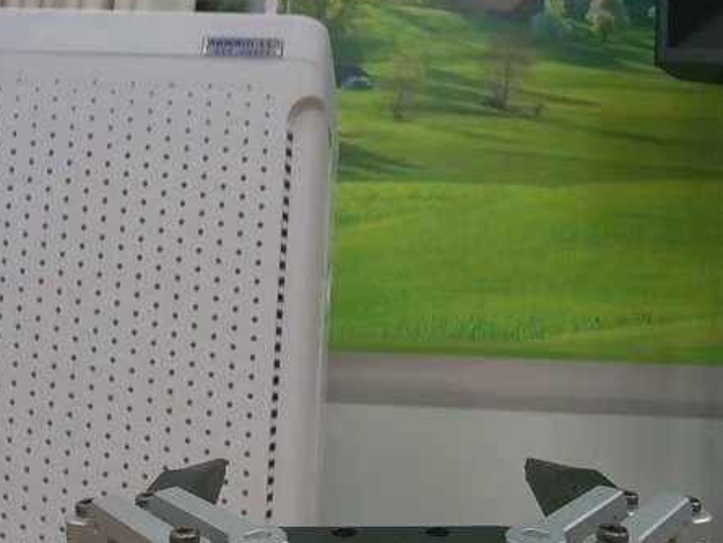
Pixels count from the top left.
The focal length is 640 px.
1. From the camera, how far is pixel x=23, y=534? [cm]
51.2 centimeters
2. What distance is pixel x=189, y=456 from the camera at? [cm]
51.7 centimeters
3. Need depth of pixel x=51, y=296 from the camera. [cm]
53.9 centimeters
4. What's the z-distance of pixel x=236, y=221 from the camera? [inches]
21.5 inches
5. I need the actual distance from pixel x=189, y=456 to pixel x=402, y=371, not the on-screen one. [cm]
56.5 centimeters
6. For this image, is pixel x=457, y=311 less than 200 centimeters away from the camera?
yes
